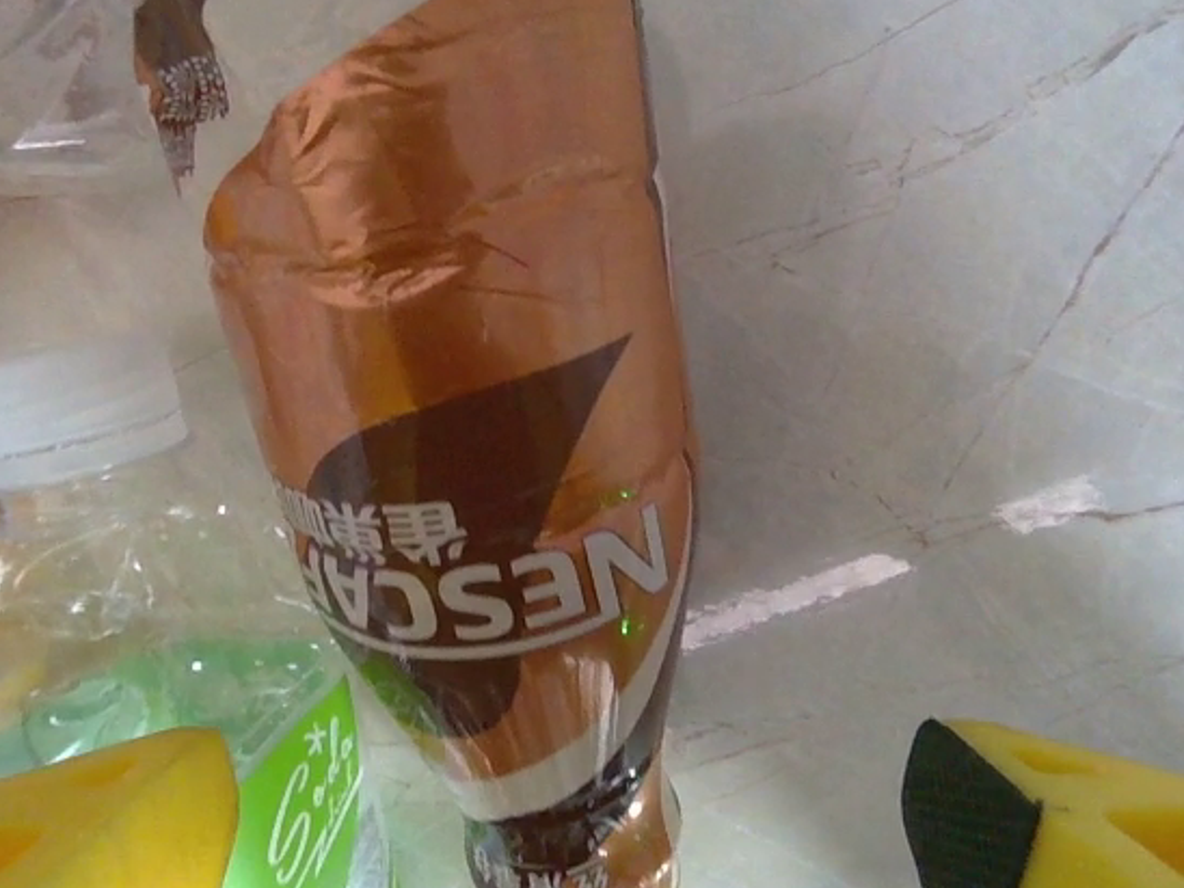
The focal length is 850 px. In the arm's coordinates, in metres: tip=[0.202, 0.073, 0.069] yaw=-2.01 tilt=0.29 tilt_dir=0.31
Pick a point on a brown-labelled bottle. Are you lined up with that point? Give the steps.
Brown-labelled bottle: pixel (491, 424)
Spot straight below the gripper: (588, 710)
Error right in the image: about -0.008 m
Error up in the image: about 0.038 m
Image right, in the arm's axes = (cos(yaw), sin(yaw)) = (cos(-2.01), sin(-2.01)) = (-0.425, -0.905)
Image up, in the arm's axes = (-sin(yaw), cos(yaw)) = (0.905, -0.425)
Move = error right * image right + error up * image up = -0.008 * (-0.425, -0.905) + 0.038 * (0.905, -0.425) = (0.038, -0.009) m
Target = tip + move = (0.202, 0.073) + (0.038, -0.009) = (0.240, 0.064) m
Length of the move = sqrt(0.038^2 + (-0.009)^2) = 0.039 m
Lined up (within 0.02 m)? 0.039 >= 0.02, so no
